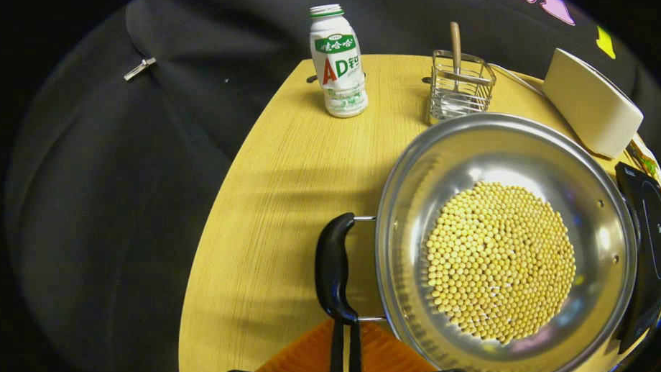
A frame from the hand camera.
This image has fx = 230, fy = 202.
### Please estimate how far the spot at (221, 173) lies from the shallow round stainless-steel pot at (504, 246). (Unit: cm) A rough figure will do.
72 centimetres

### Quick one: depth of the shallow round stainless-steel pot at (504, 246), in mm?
165 millimetres

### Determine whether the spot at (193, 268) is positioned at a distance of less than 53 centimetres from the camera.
Yep

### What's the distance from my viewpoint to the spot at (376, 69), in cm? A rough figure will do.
42 centimetres

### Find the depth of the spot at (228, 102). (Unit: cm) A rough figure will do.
62 centimetres

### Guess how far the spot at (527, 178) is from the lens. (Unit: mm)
192 millimetres

